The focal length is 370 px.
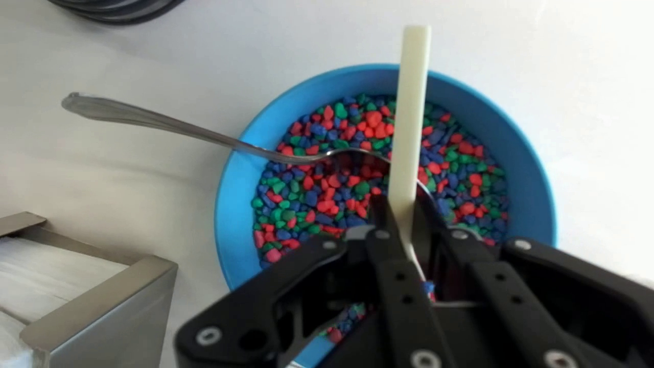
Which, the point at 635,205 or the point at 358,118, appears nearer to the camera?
the point at 358,118

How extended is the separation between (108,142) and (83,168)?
32 mm

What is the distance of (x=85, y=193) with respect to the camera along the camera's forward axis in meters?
0.294

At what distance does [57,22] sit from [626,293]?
13.91 inches

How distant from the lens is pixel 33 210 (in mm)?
304

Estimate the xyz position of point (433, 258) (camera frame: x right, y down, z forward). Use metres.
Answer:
(0.038, 0.027, 0.138)

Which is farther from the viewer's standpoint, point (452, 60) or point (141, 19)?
point (141, 19)

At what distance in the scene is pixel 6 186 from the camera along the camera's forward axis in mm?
304

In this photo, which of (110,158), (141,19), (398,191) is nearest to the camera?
(398,191)

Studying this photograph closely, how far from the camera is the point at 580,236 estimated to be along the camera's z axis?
9.50 inches

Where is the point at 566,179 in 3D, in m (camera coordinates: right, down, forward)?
(0.149, -0.004, 0.236)

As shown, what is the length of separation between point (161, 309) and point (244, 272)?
114mm

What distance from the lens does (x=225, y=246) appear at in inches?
8.29

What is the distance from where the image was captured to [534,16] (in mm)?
221

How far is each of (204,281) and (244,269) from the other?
9.0 cm

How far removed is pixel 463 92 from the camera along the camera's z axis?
175 millimetres

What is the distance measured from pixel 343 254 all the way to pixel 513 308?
0.050m

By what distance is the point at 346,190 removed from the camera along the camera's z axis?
0.218m

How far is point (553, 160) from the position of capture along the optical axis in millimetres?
235

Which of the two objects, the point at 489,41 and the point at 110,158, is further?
the point at 110,158

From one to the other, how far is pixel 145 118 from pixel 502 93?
203 mm

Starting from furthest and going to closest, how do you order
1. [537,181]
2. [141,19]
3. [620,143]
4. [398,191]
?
[141,19] → [620,143] → [537,181] → [398,191]

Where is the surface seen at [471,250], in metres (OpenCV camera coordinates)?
(0.045, 0.020, 0.118)
